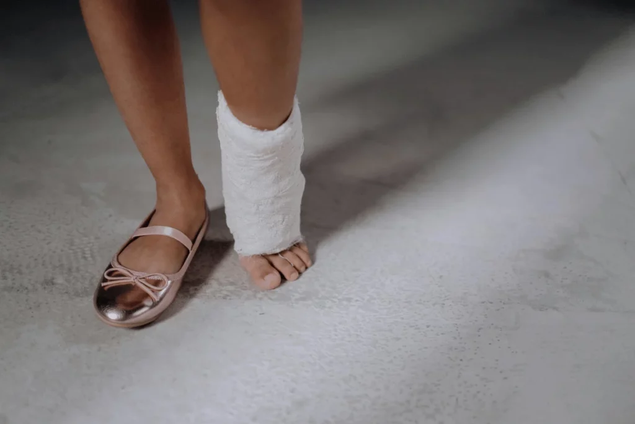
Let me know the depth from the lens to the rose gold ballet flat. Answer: The depth is 75.9 cm.
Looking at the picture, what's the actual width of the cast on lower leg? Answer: 8.2 cm or so.
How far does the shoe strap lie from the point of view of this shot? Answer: Its depth is about 79.8 cm.
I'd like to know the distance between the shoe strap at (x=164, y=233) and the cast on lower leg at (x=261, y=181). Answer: Best guess: 14.6 cm.
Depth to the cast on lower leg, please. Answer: I'd say 72.4 cm.
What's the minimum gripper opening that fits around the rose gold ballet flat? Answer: Close to 7.6 cm.
